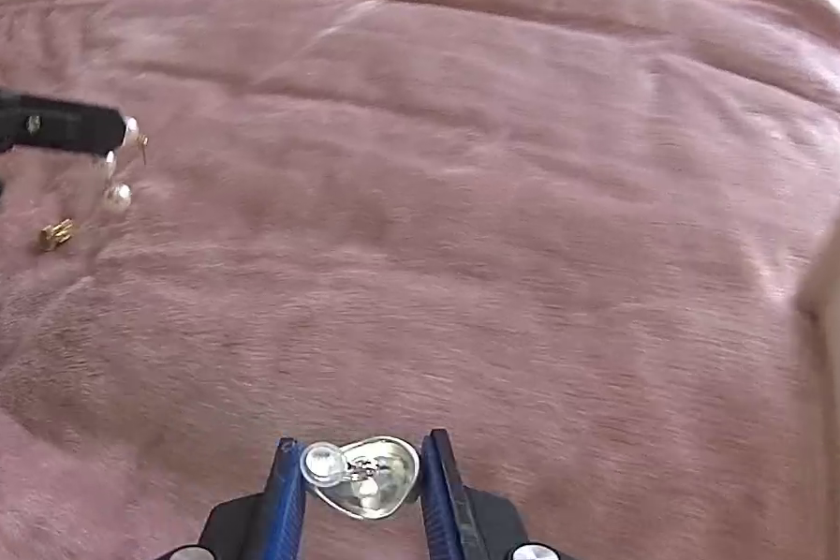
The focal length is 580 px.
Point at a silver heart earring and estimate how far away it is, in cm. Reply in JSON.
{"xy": [371, 490], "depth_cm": 11.6}
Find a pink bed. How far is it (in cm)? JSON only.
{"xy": [460, 132], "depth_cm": 33.0}
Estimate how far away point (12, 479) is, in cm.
18.8
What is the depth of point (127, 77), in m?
0.420
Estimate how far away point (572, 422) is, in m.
0.198
